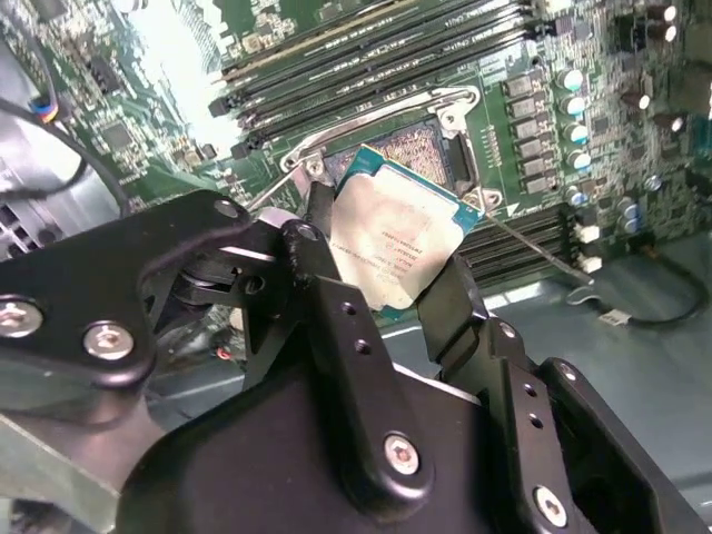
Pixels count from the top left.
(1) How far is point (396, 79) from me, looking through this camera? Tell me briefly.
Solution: 20 centimetres, roughly.
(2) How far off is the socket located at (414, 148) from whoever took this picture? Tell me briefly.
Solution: About 22 centimetres.
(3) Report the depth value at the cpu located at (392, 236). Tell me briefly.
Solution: Somewhere near 14 centimetres.
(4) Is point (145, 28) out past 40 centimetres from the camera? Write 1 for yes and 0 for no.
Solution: 0
